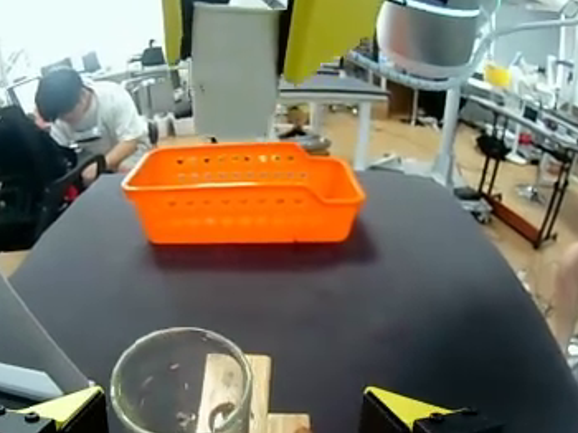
Prompt: How much distance separates the camera from the point at 301,152? Answer in a sentence.
Response: The camera sees the point at 301,152 at a depth of 53.1 cm.

Prompt: Distance of the point at 329,390 from the lens? Answer in a sentence.
Response: Measured from the camera, the point at 329,390 is 26.4 cm away.

Prompt: Which one is closer up, the point at 190,271 or the point at 450,131? Answer in a sentence.
Response: Between the point at 190,271 and the point at 450,131, the lens is nearest to the point at 190,271.

Prompt: what depth is the point at 151,180 at
Answer in a sentence.
Response: As far as I can tell, the point at 151,180 is 48.0 cm from the camera.

Prompt: Tell me how far it is between the point at 53,81 and the point at 301,152. Answer in a sentence.
Response: The point at 53,81 and the point at 301,152 sit about 119.1 cm from each other.

Prompt: What is the distance between the camera and the point at 481,405? Answer in a sentence.
Response: The point at 481,405 appears at a camera distance of 24.5 cm.

Prompt: Can you tell how far the point at 53,81 is from the camera? Answer in a sentence.
Response: The camera depth at the point at 53,81 is 110.4 cm.

